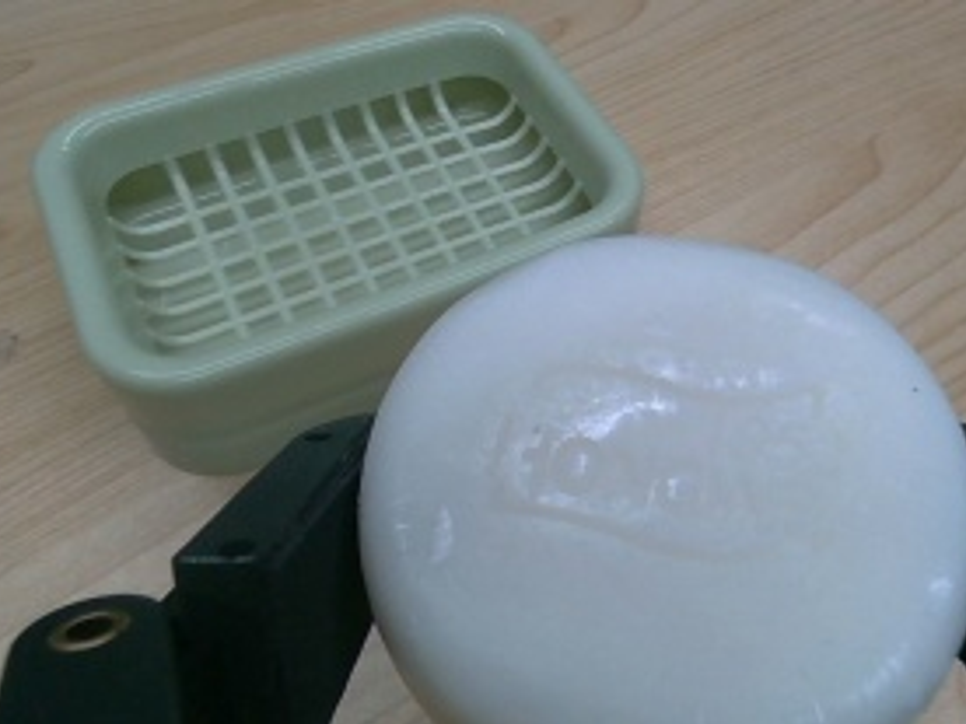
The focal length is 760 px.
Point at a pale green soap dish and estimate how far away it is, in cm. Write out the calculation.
Pixel: (341, 229)
Endpoints: (79, 334), (576, 86)
Apparent size = sqrt((576 - 79)**2 + (334 - 86)**2) = 555 px
True size ~ 12.3 cm
Depth = focal length * true size / apparent size = 760 * 12.3 / 555 = 16.8 cm
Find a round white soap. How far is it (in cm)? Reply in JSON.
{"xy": [673, 543], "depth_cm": 7.0}
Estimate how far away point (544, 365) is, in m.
0.08
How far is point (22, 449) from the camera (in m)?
0.16
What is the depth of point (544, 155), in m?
0.19
